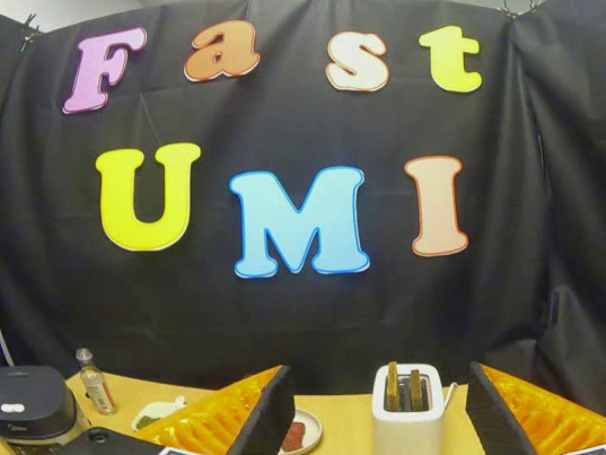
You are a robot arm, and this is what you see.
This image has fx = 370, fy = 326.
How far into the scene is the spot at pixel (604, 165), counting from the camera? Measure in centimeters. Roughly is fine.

69 cm

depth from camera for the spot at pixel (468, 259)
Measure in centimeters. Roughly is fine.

97 cm

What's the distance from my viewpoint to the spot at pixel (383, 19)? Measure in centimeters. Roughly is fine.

100 cm

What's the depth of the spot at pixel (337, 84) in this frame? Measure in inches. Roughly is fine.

39 in

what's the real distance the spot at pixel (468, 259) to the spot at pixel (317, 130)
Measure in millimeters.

604 mm

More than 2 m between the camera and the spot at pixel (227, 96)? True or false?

False

